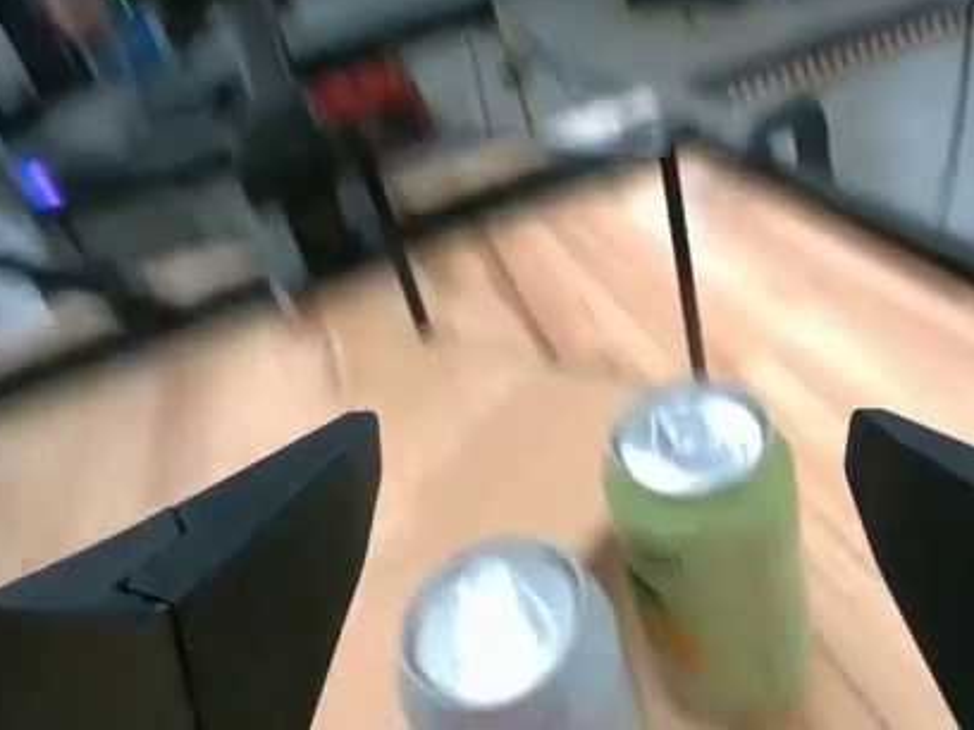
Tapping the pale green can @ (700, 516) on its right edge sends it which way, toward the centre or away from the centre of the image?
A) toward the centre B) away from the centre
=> A
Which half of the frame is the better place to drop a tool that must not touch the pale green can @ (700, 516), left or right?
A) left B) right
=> A
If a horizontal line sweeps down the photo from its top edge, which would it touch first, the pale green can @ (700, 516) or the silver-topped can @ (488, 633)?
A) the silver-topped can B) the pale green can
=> B
